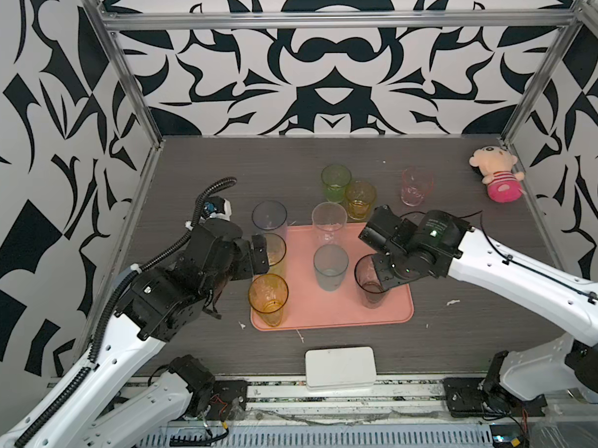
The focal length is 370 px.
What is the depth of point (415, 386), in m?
0.783
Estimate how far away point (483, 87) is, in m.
1.151
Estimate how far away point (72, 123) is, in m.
0.871
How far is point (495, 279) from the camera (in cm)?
47.6
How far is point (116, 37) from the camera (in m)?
0.996
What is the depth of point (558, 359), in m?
0.520
